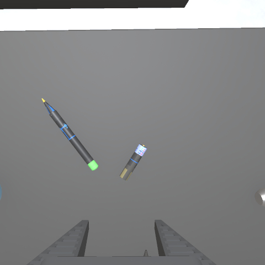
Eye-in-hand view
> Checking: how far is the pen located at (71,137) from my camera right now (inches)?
9.0 in
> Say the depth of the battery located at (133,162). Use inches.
9.3 in
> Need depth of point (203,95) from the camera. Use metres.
0.247 m
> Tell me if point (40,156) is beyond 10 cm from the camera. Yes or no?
Yes
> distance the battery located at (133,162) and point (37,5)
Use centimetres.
87.2 cm
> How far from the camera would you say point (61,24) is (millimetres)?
847 mm
